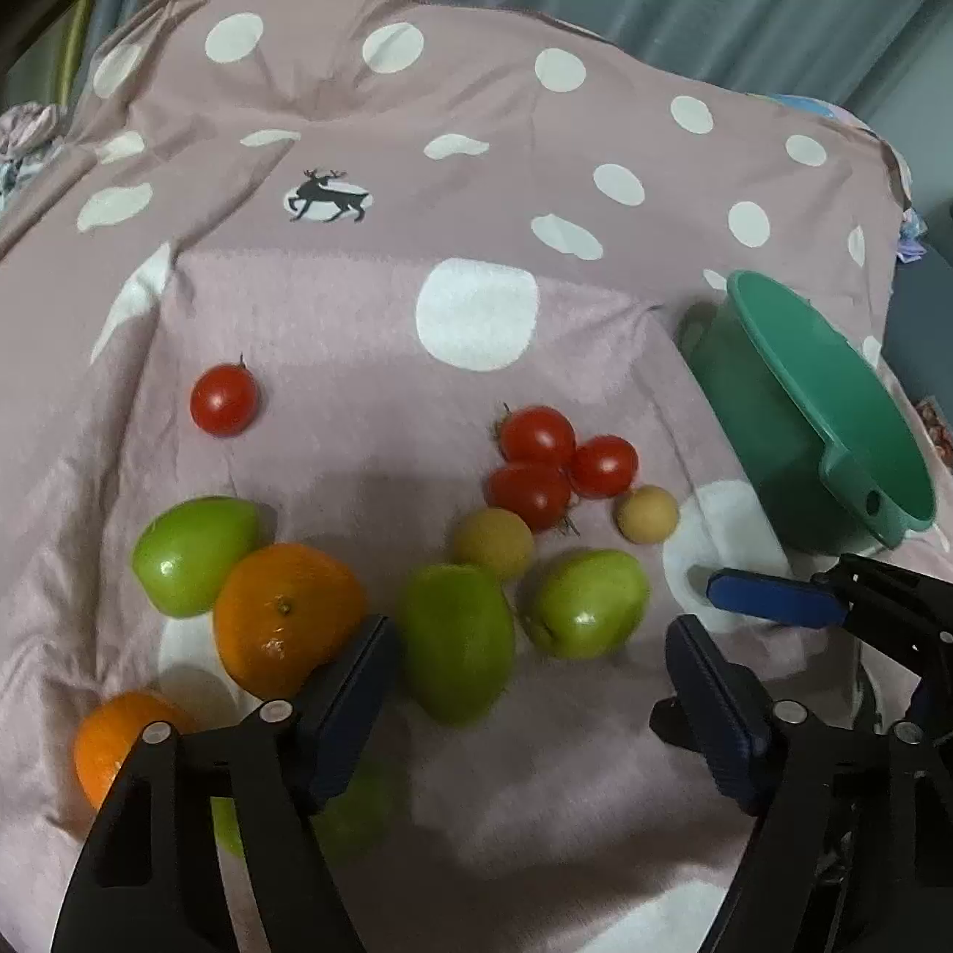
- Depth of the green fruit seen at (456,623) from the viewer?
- Maybe 0.117 metres.
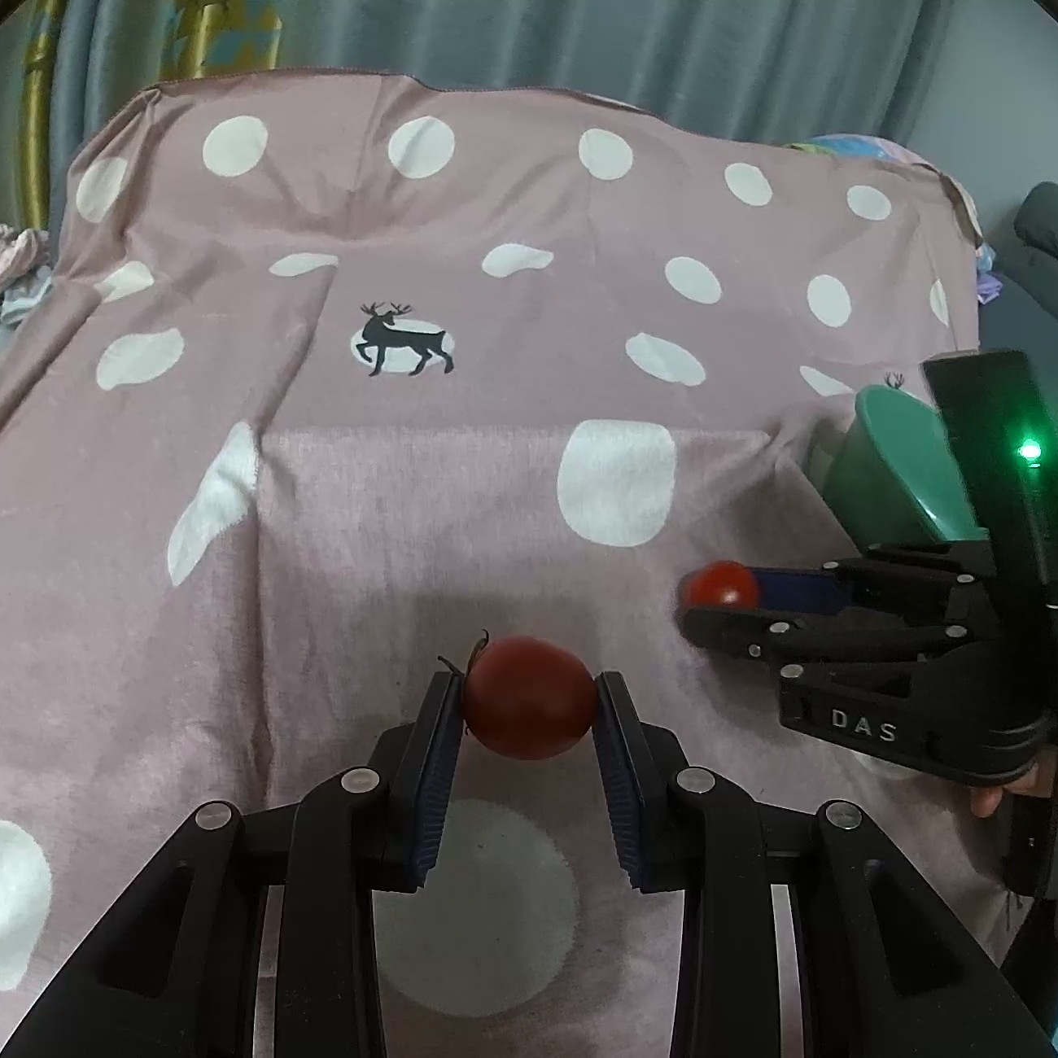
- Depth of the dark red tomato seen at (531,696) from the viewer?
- Maybe 0.105 metres.
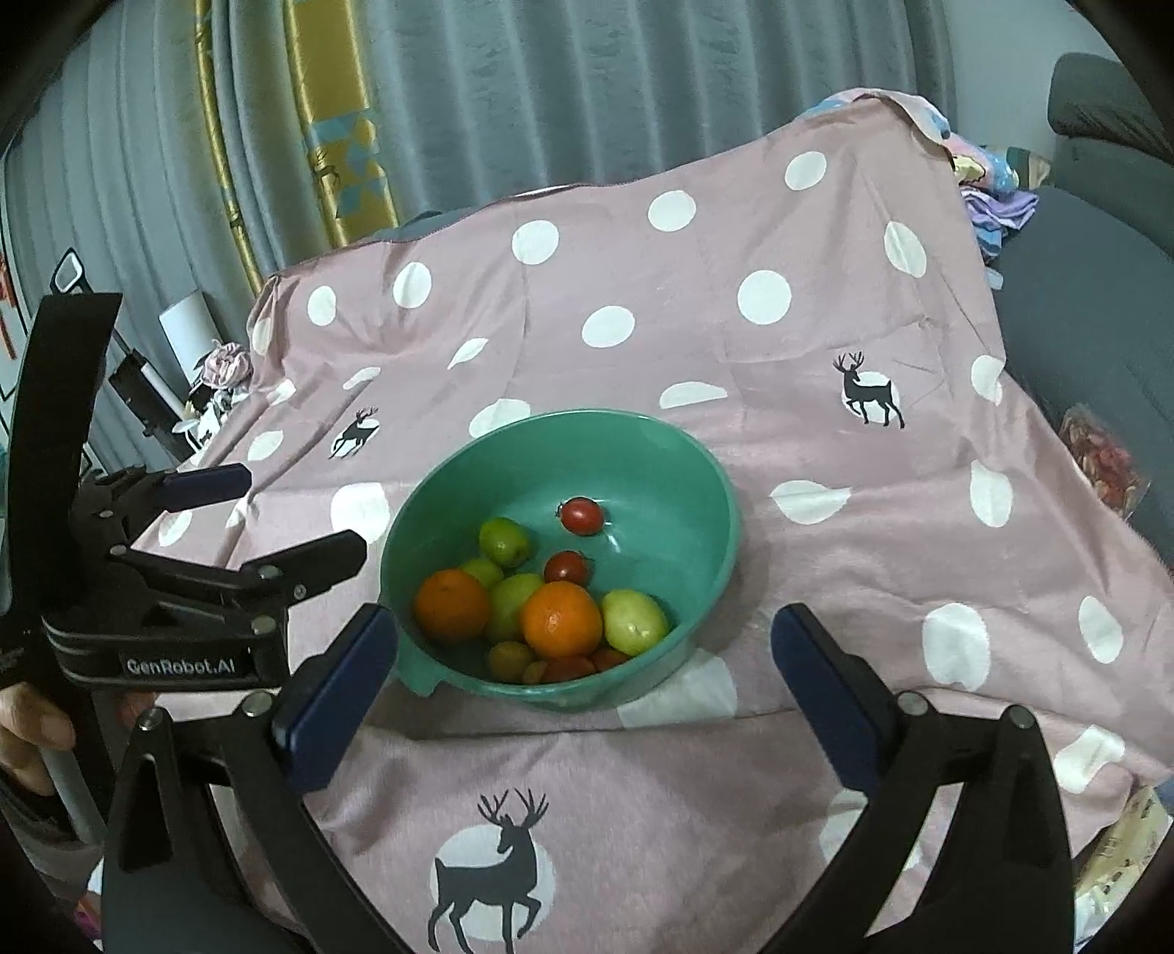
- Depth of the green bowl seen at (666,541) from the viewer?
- Maybe 0.304 metres.
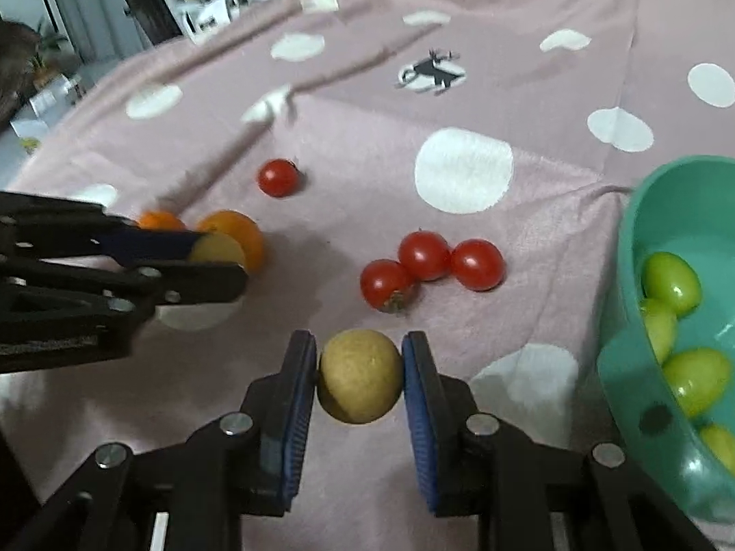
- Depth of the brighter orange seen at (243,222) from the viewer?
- Maybe 0.245 metres.
